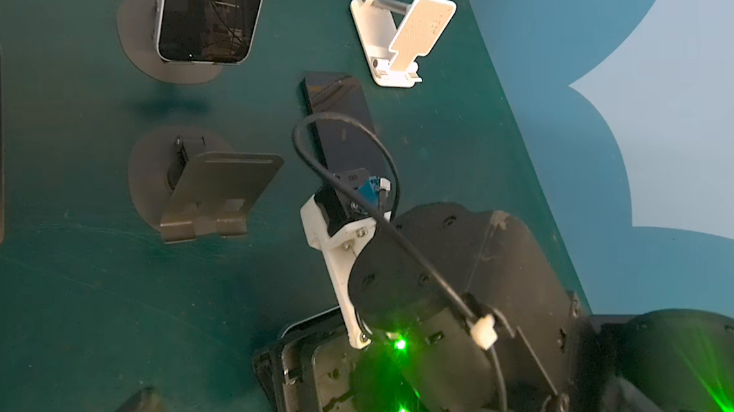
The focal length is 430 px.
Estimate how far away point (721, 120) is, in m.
0.515
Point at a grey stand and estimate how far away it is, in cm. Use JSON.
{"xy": [196, 185], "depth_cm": 25.1}
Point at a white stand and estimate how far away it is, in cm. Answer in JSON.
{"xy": [393, 45], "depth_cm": 46.1}
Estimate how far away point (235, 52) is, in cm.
32.7
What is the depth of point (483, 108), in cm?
61.0
